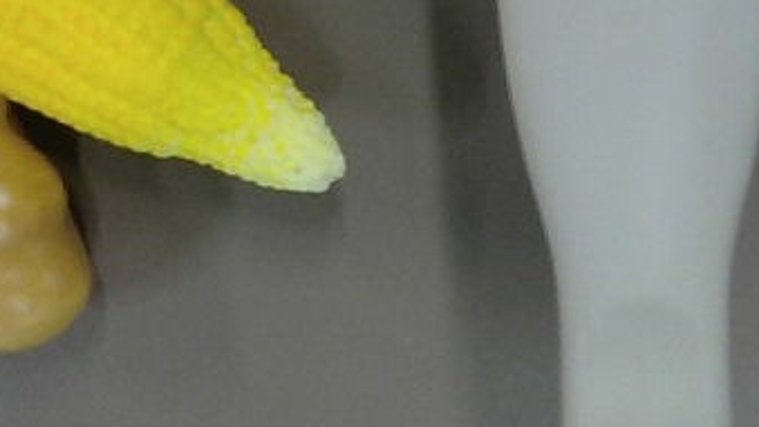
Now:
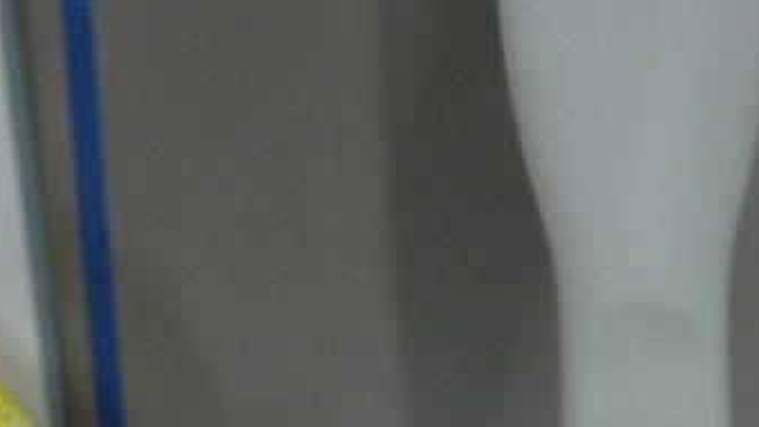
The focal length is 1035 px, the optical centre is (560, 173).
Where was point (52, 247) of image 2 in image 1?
out of view
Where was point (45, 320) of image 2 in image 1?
out of view
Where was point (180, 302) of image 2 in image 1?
out of view
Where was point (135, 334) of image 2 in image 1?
out of view
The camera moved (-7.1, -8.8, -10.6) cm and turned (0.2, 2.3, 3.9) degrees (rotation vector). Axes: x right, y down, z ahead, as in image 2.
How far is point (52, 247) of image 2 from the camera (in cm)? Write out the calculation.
Same point in image 1: out of view, so can't triangulate
Depth ≈ 34.0 cm
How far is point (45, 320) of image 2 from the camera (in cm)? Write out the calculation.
Same point in image 1: out of view, so can't triangulate
Depth ≈ 34.3 cm
